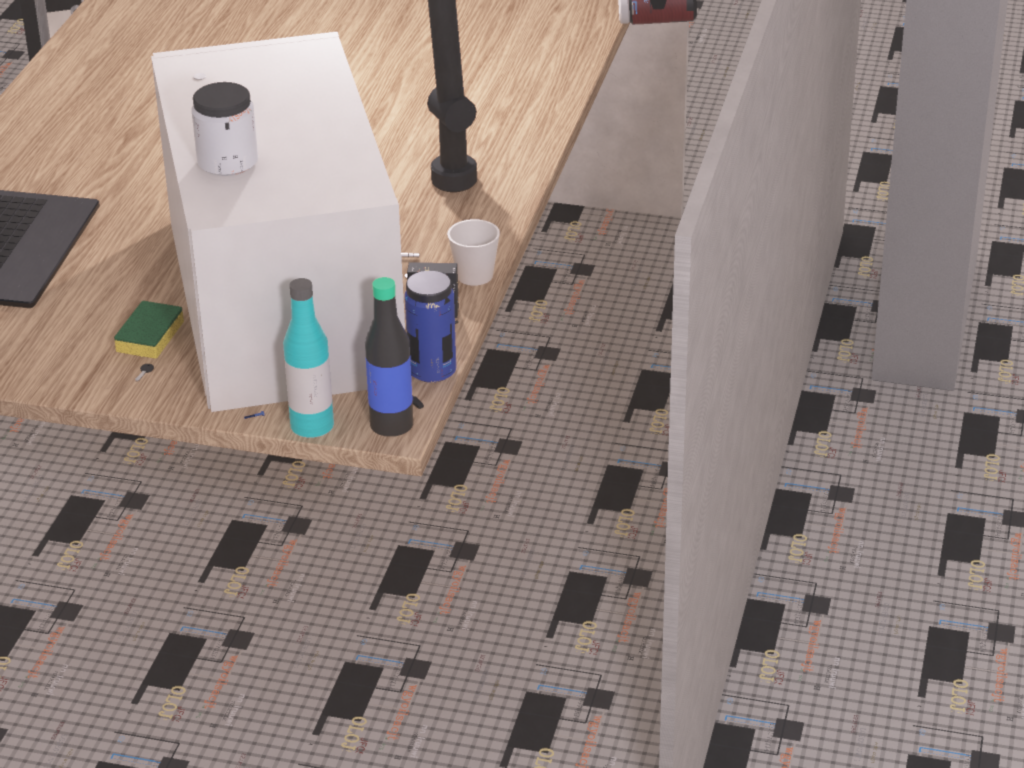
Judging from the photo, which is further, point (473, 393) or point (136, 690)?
point (473, 393)

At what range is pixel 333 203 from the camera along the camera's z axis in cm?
312.6

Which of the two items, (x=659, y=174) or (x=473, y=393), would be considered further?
(x=659, y=174)

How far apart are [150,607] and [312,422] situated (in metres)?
1.023

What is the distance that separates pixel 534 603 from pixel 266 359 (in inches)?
40.23

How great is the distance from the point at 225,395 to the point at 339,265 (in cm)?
25.3

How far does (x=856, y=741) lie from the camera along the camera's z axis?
3.785 meters

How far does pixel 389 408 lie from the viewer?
3.166 m

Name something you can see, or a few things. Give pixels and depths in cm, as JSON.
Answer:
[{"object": "sponge", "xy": [149, 329], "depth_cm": 336.6}, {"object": "bottle", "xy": [307, 366], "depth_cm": 312.6}]

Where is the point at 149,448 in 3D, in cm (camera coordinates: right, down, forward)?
(-69.0, 12.3, 445.0)

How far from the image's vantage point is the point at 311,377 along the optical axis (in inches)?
123.53

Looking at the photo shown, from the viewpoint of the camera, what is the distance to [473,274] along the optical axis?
3480 millimetres

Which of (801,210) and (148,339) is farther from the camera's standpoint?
(801,210)

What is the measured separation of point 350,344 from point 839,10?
4.869ft

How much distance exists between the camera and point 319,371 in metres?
3.139

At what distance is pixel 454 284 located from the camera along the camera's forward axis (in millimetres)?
3390

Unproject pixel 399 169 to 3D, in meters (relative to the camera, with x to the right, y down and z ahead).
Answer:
(-0.182, -0.346, 3.775)

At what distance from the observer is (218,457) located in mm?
4424
